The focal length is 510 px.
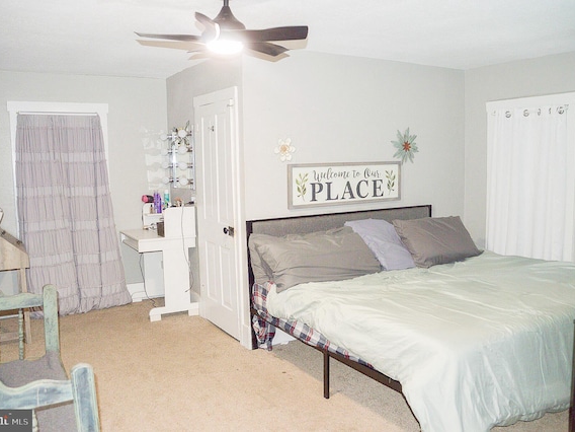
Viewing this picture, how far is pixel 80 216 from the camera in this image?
5059mm

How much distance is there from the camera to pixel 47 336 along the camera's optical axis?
7.69 ft

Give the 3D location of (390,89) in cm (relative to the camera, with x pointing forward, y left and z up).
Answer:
(459, -92, 113)

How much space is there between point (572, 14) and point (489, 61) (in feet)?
4.92

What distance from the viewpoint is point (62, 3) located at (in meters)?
2.76

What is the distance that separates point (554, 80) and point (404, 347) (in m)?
3.09

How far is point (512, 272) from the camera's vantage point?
3.64 meters

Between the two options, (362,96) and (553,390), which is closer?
(553,390)

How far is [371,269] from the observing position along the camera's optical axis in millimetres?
3763

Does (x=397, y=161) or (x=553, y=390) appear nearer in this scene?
(x=553, y=390)

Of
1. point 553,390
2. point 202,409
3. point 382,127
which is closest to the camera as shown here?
point 553,390

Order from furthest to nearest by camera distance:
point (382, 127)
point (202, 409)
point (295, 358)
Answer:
1. point (382, 127)
2. point (295, 358)
3. point (202, 409)

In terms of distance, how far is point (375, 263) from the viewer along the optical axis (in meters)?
3.82

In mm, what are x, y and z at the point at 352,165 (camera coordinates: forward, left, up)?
(4423, -562, 431)

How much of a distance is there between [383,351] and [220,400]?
117cm

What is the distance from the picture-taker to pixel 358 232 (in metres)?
4.06

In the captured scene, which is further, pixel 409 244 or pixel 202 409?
pixel 409 244

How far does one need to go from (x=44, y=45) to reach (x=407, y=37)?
2639 mm

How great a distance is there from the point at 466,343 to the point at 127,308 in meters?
3.70

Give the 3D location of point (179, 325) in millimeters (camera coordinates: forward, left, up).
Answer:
(4627, 971, -980)

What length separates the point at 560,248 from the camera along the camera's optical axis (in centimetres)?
442

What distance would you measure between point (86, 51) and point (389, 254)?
110 inches

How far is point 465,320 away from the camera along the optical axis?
2.61 metres
